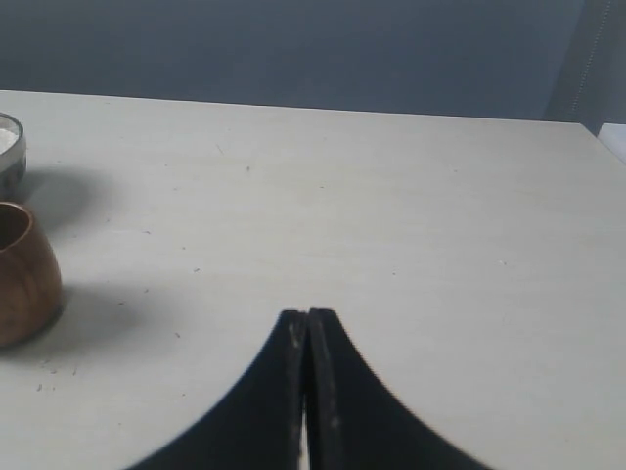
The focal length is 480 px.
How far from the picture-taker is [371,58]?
0.880 meters

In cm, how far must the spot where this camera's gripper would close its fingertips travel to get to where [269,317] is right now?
23.9

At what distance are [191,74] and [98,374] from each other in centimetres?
67.9

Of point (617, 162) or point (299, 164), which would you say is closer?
point (299, 164)

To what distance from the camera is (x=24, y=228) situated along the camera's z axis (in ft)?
1.058

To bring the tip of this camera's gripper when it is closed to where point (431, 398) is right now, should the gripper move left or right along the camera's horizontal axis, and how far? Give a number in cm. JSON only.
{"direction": "right", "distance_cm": 7.6}

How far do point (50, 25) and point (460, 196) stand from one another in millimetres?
743

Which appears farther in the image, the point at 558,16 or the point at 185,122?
the point at 558,16

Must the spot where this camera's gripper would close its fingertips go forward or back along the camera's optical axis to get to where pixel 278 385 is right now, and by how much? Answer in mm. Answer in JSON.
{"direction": "back", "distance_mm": 39}

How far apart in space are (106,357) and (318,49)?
0.687m

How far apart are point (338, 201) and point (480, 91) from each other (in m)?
0.579

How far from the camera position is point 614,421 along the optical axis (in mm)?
300

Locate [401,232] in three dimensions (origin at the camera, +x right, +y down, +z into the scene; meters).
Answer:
(0.083, 0.016, 0.448)

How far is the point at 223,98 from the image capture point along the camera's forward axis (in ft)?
2.982

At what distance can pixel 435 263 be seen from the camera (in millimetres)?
414

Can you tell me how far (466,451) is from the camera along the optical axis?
27.9 cm

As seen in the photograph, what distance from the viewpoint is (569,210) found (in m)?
0.494

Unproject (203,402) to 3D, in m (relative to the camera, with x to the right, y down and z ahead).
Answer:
(-0.066, 0.114, 0.296)

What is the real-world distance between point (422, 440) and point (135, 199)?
0.450 meters

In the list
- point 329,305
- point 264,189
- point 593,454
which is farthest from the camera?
point 264,189

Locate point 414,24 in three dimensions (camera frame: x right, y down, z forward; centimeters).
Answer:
(17.9, -33.3, 85.0)

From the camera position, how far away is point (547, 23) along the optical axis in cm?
86.1

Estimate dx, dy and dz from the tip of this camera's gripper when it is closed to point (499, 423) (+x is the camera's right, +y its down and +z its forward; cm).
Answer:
(11.4, 9.4, 17.5)

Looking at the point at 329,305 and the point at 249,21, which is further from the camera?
the point at 249,21

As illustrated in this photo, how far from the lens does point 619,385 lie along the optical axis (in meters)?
0.323

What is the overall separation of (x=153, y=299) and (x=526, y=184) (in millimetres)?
404

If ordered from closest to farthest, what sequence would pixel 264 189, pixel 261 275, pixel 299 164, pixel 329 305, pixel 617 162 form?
1. pixel 329 305
2. pixel 261 275
3. pixel 264 189
4. pixel 299 164
5. pixel 617 162
